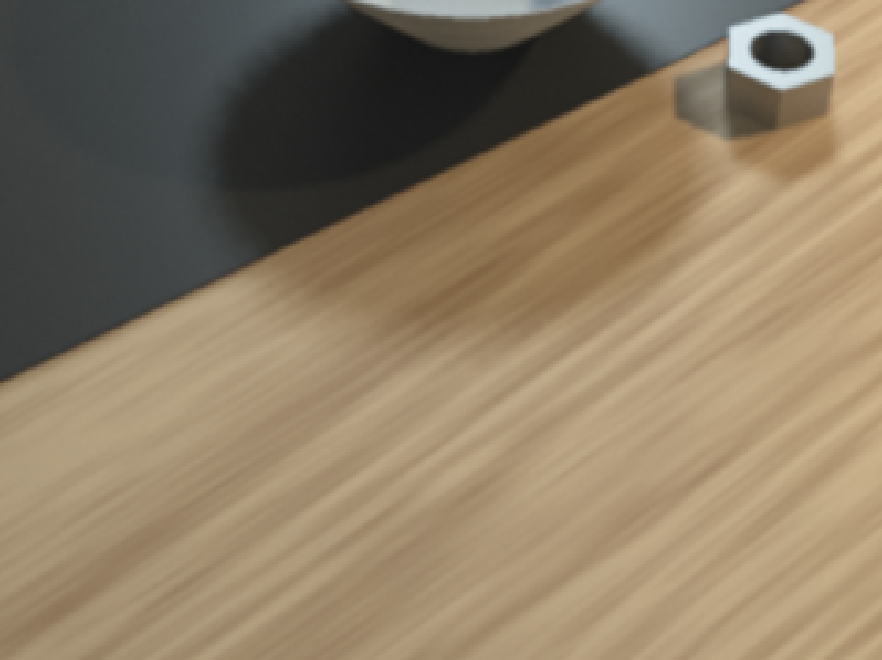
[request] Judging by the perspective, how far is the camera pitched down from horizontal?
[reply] roughly 48°
